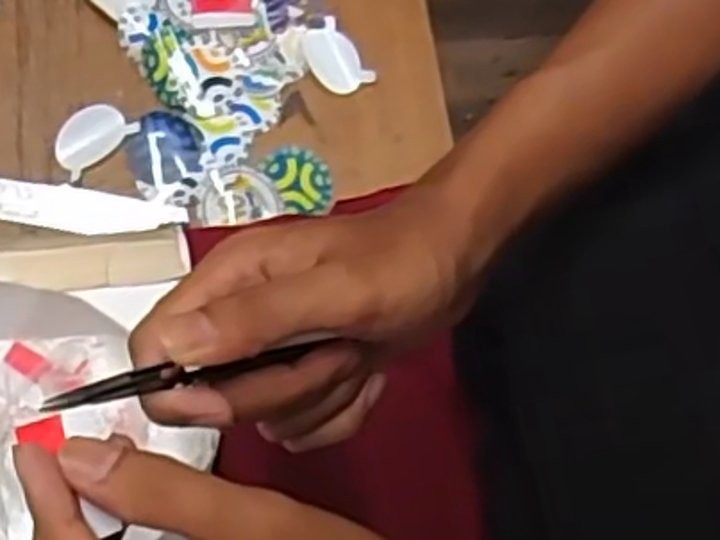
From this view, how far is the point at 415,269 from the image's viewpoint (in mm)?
365

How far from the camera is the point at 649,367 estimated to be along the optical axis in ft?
1.45

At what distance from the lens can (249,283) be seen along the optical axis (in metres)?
0.36

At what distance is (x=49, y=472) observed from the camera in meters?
0.31

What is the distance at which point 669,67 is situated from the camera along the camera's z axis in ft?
1.41

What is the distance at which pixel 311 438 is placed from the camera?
0.40 meters

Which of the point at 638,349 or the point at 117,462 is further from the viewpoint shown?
the point at 638,349

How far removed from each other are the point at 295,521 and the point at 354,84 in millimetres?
505

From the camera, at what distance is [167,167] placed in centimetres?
73.2

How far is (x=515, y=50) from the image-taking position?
66.83 inches

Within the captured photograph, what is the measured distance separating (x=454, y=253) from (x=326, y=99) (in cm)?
41.1

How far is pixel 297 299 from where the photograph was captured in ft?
1.14

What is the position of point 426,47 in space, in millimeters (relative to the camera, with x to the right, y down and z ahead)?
(48, -163, 788)

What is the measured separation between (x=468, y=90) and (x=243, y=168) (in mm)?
970

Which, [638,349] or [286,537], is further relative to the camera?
[638,349]

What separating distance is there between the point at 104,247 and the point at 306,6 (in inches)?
12.24

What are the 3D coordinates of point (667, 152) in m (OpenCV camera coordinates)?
(0.122, -0.047, 0.444)

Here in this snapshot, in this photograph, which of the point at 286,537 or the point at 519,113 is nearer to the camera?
the point at 286,537

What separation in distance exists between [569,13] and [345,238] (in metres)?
1.47

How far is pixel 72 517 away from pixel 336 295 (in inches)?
4.26

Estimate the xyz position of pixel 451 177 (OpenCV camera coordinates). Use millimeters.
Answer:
(34, -35, 405)
